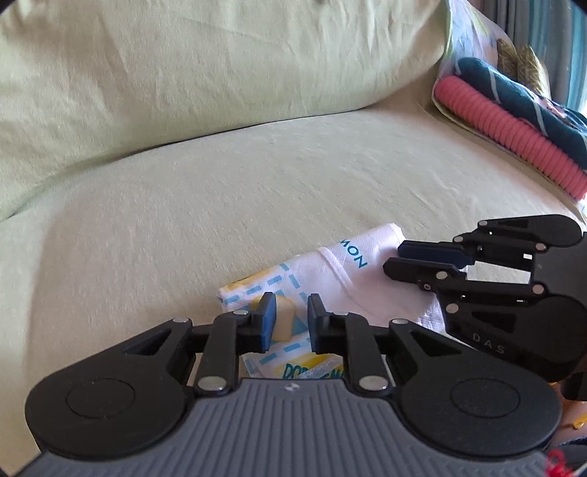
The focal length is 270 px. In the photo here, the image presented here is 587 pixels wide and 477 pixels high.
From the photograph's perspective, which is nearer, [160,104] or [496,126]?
[160,104]

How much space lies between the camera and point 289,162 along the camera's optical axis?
1.380 feet

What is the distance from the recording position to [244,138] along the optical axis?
0.501 meters

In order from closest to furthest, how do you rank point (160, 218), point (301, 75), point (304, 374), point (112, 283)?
point (304, 374), point (112, 283), point (160, 218), point (301, 75)

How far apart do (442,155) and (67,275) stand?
639 mm

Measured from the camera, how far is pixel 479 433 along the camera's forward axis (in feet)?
0.118

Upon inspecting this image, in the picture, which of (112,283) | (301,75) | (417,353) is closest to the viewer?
(417,353)

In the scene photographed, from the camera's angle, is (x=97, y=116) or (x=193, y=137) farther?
(x=193, y=137)

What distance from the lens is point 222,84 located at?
0.443 metres

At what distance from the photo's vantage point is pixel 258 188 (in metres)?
0.366

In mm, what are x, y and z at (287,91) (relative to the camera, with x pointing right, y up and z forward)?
(-19, 312, 511)

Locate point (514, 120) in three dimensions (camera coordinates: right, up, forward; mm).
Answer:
(548, 301, 471)

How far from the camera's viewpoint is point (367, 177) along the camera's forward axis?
382 millimetres

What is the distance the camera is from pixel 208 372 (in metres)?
0.063

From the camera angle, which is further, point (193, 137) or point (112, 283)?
point (193, 137)

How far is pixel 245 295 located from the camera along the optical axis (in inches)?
6.17

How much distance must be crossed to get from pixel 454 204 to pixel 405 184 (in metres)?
0.077

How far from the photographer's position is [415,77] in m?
0.616

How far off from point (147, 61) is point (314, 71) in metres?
0.343

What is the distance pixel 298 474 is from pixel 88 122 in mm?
549

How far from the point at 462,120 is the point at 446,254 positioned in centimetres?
66.5

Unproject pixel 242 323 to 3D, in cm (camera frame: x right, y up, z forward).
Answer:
(-2.1, -3.2, 10.2)

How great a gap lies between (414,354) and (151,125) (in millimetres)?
532
